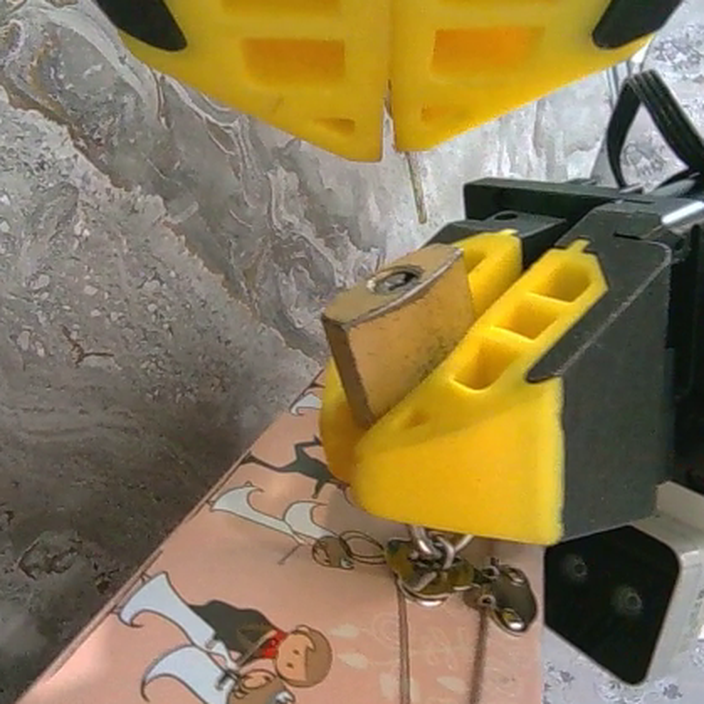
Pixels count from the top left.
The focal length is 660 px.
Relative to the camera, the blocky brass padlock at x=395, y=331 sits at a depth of 11.9 cm.
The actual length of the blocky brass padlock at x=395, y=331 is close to 3.0 cm.
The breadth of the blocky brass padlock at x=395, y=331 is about 2.1 cm.
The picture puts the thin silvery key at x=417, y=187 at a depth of 34.4 cm.
